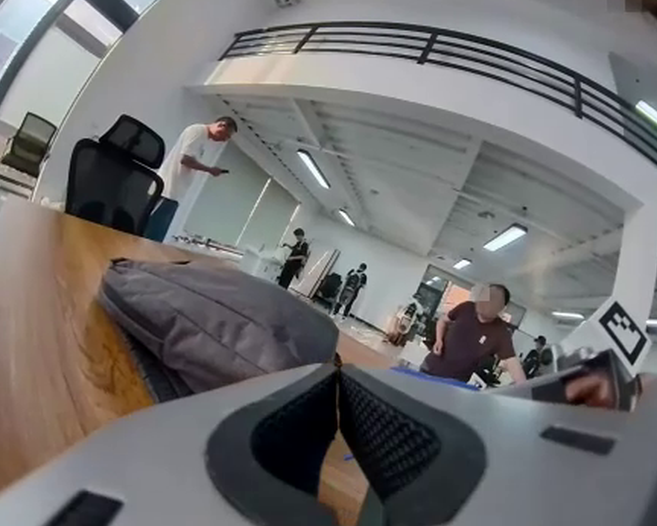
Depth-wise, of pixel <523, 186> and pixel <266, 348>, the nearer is pixel <266, 348>.
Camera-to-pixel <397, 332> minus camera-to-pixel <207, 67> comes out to 2.00 m.
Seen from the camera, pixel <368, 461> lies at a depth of 0.08 m.
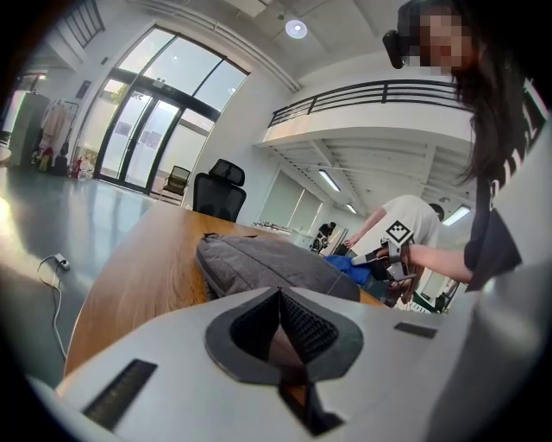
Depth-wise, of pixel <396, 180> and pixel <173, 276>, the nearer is pixel <173, 276>.
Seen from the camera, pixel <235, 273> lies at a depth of 0.19 m.
